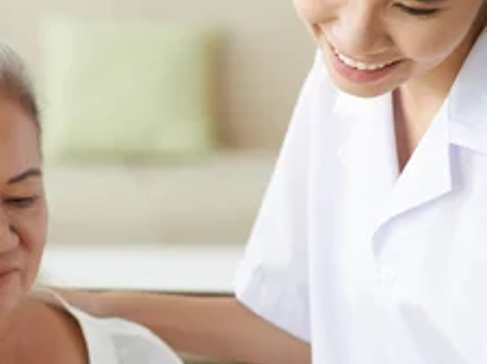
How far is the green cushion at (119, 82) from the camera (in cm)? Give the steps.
Endpoints: (41, 89), (215, 89)
Actual size ≈ 35.8 cm
Apparent size = 215 - 41 = 174 px
Focal length ≈ 2870 px
Distance = focal length × actual size / apparent size = 2870 × 35.8 / 174 = 590.5 cm
